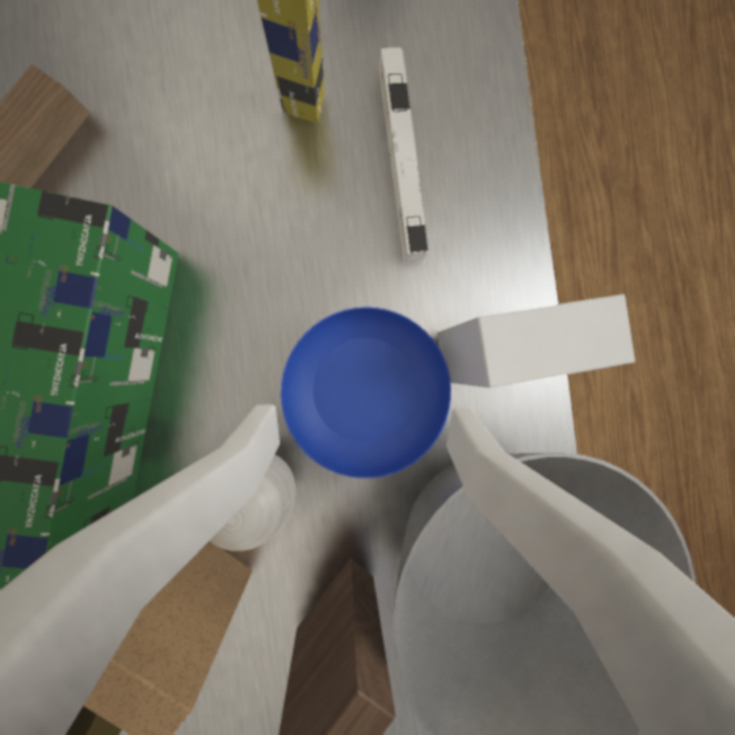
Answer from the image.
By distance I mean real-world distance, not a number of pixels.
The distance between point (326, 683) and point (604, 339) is 23 cm.
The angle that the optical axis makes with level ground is 84 degrees.
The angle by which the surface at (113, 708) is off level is 0 degrees.
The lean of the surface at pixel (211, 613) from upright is 0 degrees.
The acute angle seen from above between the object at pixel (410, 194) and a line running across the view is 82 degrees.
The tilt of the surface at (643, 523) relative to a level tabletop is 73 degrees.
